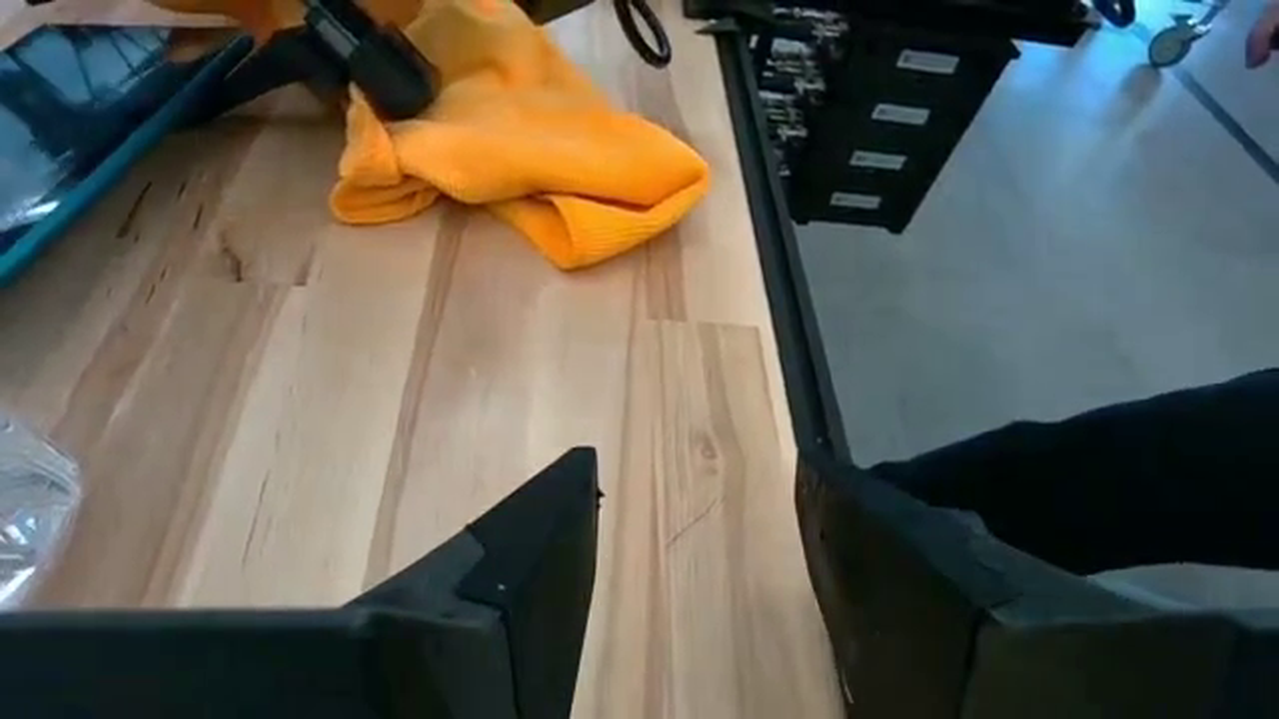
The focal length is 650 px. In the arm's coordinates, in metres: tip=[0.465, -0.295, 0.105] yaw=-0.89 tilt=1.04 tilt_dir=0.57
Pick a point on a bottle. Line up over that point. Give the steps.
Bottle: at (36, 470)
Where the gripper would land: (619, 648)
Gap right in the picture ≈ -0.166 m
Gap up in the picture ≈ 0.035 m
Picture right, in the arm's axes = (cos(yaw), sin(yaw)) = (cos(-0.89), sin(-0.89)) = (0.629, -0.777)
Picture up, in the arm's axes = (-sin(yaw), cos(yaw)) = (0.777, 0.629)
Move = gap right × picture right + gap up × picture up = -0.166 × (0.629, -0.777) + 0.035 × (0.777, 0.629) = (-0.077, 0.151) m
Target = tip + move = (0.465, -0.295) + (-0.077, 0.151) = (0.388, -0.144) m
Length of the move = √((-0.077)² + 0.151²) = 0.169 m
Lined up before moving (within 0.02 m)? 0.169 ≥ 0.02, so no
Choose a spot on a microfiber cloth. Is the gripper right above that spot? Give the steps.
Microfiber cloth: at (522, 146)
Where the gripper would land: (619, 648)
Gap right in the picture ≈ -0.051 m
Gap up in the picture ≈ 0.187 m
Picture right, in the arm's axes = (cos(yaw), sin(yaw)) = (cos(-0.89), sin(-0.89)) = (0.629, -0.777)
Picture up, in the arm's axes = (-sin(yaw), cos(yaw)) = (0.777, 0.629)
Move = gap right × picture right + gap up × picture up = -0.051 × (0.629, -0.777) + 0.187 × (0.777, 0.629) = (0.113, 0.157) m
Target = tip + move = (0.465, -0.295) + (0.113, 0.157) = (0.578, -0.138) m
Length of the move = √(0.113² + 0.157²) = 0.193 m
Lined up (within 0.02 m)? 0.193 ≥ 0.02, so no
